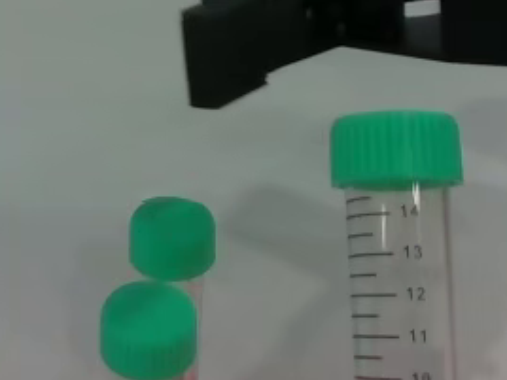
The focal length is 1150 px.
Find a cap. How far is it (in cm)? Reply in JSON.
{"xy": [148, 316], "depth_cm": 24.7}
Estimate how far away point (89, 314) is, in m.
0.431
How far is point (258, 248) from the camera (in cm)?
47.1
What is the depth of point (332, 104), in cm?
58.2
